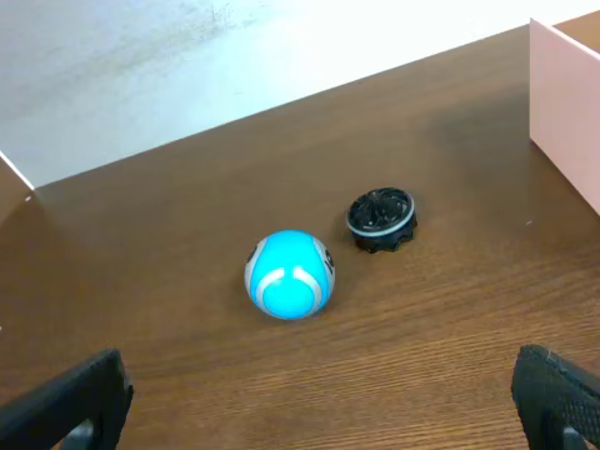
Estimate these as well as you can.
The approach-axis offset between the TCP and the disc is 205 millimetres.
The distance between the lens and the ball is 250 millimetres.
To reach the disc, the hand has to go right.
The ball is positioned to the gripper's left.
